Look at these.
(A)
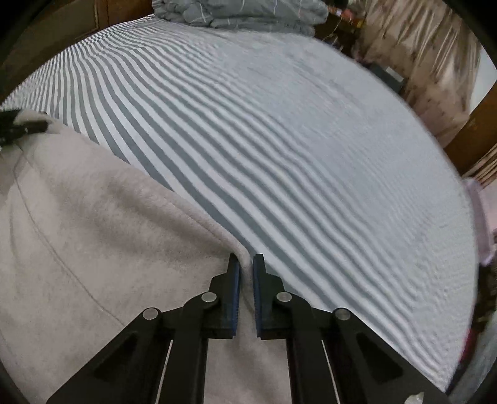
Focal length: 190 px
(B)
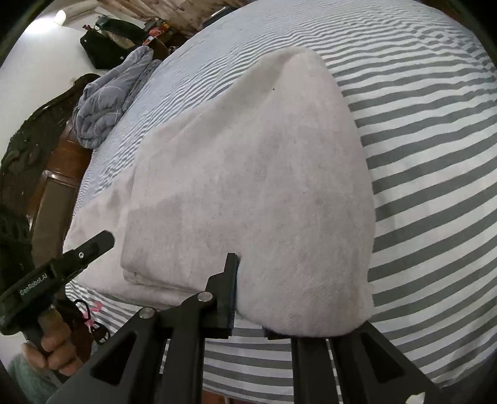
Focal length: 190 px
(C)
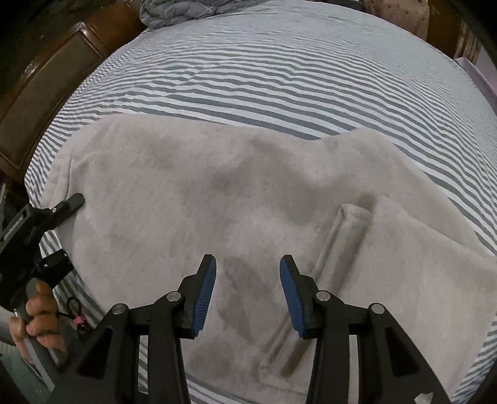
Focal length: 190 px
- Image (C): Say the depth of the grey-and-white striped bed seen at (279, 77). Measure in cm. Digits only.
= 21.8
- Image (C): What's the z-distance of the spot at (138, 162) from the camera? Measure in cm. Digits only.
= 19.5
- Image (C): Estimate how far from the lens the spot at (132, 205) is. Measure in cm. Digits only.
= 17.7
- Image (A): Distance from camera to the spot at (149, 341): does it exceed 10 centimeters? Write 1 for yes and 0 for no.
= 0
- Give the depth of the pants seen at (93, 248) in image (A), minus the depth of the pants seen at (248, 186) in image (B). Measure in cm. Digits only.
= 3.9
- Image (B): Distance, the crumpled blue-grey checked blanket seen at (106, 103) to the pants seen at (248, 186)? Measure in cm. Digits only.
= 113.6
